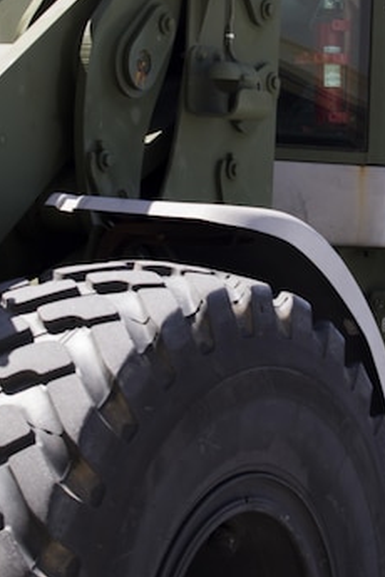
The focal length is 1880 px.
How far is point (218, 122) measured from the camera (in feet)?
14.9

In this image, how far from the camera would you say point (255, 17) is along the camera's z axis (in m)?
4.61

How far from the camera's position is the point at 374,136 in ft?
16.9

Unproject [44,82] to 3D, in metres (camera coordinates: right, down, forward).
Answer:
(-0.32, -0.45, 4.09)

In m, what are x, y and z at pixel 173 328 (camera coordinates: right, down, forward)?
(-0.04, 0.08, 3.55)

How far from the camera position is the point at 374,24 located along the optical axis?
16.9ft

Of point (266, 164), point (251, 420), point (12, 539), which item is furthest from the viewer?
point (266, 164)

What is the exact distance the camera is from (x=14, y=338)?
3.42 metres

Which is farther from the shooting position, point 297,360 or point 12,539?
point 297,360

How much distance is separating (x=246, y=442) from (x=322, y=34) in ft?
5.64

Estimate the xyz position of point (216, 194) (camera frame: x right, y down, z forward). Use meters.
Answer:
(0.06, -0.23, 4.54)

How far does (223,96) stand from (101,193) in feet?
1.54

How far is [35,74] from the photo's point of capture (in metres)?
4.06

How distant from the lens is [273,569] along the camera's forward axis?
4.02m

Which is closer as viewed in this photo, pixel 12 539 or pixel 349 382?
pixel 12 539

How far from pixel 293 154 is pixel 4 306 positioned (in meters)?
1.70

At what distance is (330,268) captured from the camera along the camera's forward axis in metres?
4.19

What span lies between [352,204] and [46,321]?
1.84 m

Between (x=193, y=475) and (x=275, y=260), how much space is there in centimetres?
89

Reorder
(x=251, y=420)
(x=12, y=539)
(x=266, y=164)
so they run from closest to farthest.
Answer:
(x=12, y=539)
(x=251, y=420)
(x=266, y=164)

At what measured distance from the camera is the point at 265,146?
4.67m

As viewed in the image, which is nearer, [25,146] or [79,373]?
[79,373]

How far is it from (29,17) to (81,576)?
1527 mm
